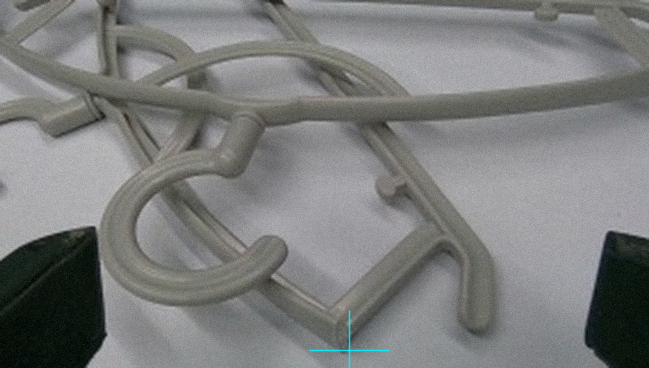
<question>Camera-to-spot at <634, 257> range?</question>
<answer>roughly 8.3cm</answer>
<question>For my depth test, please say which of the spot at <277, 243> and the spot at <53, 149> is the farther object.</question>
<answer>the spot at <53, 149></answer>
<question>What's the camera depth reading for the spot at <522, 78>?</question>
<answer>roughly 22.9cm</answer>
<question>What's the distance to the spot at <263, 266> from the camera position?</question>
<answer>roughly 14.4cm</answer>
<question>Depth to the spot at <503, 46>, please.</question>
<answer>roughly 24.6cm</answer>
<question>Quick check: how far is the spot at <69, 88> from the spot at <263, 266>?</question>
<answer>roughly 17.4cm</answer>
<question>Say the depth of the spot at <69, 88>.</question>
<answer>roughly 25.2cm</answer>
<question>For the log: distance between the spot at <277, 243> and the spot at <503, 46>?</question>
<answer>roughly 16.2cm</answer>
